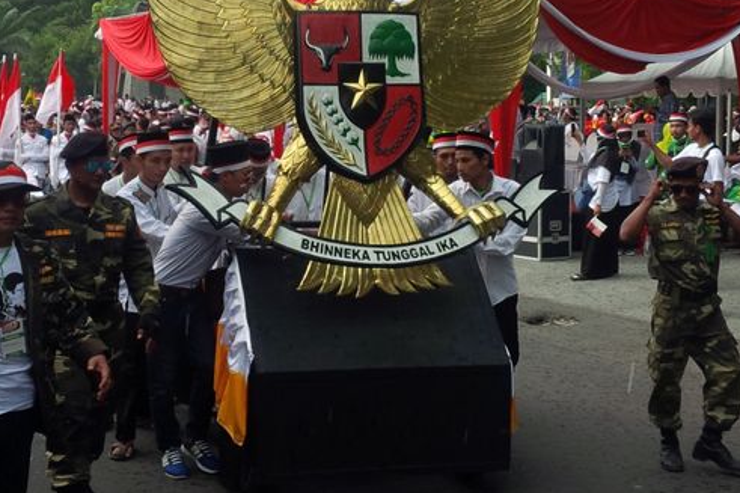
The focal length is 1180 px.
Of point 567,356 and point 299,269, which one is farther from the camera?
point 567,356

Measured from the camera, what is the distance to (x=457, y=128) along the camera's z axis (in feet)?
21.3

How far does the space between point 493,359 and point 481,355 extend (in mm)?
61

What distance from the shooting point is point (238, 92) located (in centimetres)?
605

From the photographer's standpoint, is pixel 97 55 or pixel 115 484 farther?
pixel 97 55

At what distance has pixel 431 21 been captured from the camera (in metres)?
6.22

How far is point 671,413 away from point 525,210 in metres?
1.35

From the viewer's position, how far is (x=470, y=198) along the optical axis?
671cm

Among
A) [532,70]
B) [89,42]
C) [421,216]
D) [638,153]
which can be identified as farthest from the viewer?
[89,42]

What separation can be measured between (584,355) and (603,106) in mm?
22904

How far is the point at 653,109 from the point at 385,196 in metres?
27.5

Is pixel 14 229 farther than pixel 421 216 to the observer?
No

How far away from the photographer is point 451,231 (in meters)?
5.70

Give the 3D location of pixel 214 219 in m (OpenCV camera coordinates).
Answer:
(-0.72, -0.13, 5.43)

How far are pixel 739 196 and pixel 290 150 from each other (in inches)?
239

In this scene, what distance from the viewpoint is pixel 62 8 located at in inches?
2561

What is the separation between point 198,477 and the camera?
19.9 feet

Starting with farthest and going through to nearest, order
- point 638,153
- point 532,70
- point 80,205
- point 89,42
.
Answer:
point 89,42, point 638,153, point 532,70, point 80,205

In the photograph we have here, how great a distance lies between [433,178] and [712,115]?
6.55 meters

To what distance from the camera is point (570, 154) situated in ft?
61.3

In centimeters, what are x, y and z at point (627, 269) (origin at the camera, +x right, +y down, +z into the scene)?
(296, 26, 1379)

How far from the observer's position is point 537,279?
1302 cm

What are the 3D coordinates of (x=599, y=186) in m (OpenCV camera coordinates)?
(2.48, -0.66, 12.97)
